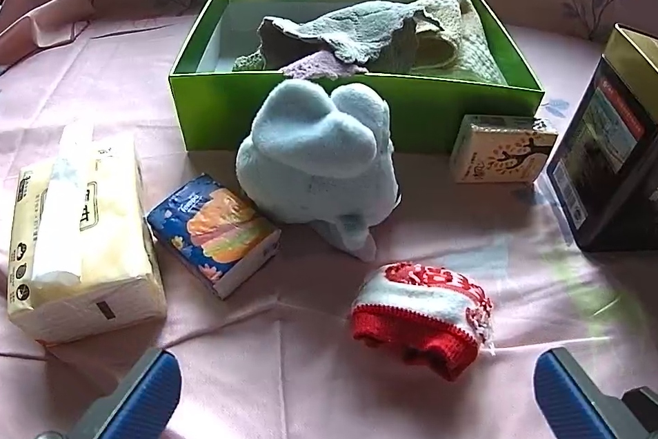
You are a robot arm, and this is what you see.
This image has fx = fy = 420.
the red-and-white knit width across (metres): 0.07
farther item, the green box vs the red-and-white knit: green box
